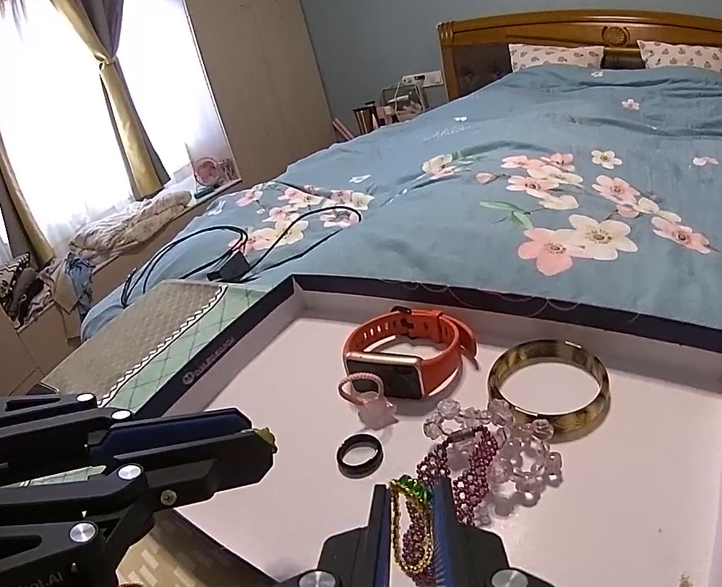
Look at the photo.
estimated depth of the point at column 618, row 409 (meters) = 0.18
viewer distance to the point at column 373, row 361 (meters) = 0.22
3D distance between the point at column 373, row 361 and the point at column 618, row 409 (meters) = 0.12
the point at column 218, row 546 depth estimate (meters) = 0.15
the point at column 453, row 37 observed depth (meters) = 2.04
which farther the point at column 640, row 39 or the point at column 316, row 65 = point at column 316, row 65
